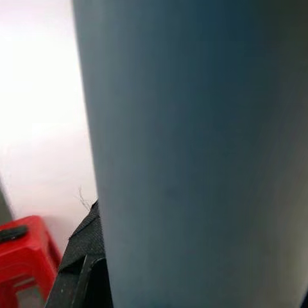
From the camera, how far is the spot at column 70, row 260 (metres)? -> roughly 0.070 m
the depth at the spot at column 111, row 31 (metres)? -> roughly 0.045 m
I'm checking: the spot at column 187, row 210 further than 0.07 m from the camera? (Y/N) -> N
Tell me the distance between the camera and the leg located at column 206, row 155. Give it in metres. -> roughly 0.046 m
